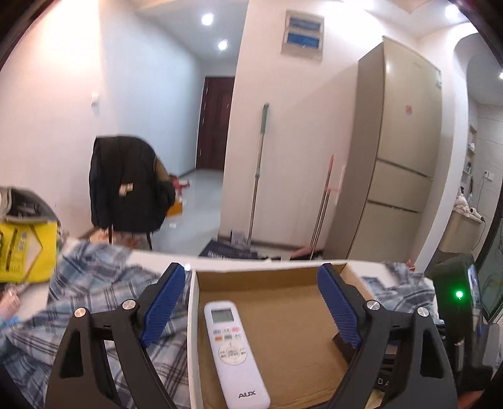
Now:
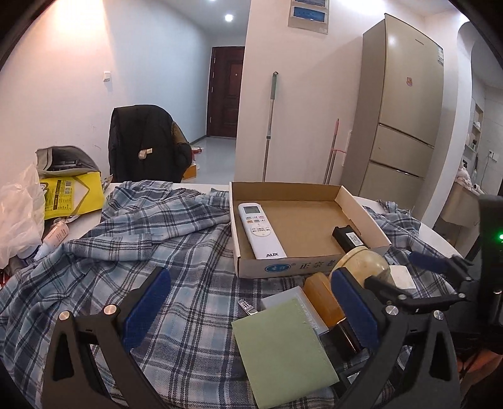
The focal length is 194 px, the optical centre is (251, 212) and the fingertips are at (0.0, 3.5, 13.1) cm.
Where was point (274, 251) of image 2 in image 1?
[250, 389]
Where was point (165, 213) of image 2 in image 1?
[111, 310]
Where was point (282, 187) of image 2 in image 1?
[268, 274]
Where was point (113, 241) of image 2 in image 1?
[52, 343]
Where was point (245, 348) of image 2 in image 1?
out of view
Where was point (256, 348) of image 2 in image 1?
out of view
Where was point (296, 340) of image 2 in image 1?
out of view
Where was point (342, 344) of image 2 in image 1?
out of view
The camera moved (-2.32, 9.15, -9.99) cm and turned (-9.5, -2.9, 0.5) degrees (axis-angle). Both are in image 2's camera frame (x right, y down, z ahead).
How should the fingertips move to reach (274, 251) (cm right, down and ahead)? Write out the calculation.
In image 1: (250, 389)
Lens distortion: too large to triangulate
Depth by eye ≈ 25.1 cm
Right of the camera = (x − centre x) × depth ÷ focal length = (274 − 251) × 25.1 ÷ 194 = 3.0 cm
Down from the camera = (y − centre y) × depth ÷ focal length = (251 − 212) × 25.1 ÷ 194 = 5.0 cm
Offset = (right, down, depth) − fingertips = (3.0, 5.0, 25.1) − (0.0, 3.5, 13.1) = (3.0, 1.5, 12.0) cm
Between the fingers? no
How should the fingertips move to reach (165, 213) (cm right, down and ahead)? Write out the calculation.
In image 1: (111, 310)
Lens distortion: too large to triangulate
Depth by eye ≈ 30.0 cm
Right of the camera ≈ -14.3 cm
Down from the camera ≈ 0.2 cm
Offset = (right, down, depth) − fingertips = (-14.3, 0.2, 30.0) − (0.0, 3.5, 13.1) = (-14.3, -3.3, 16.9) cm
Between the fingers? no
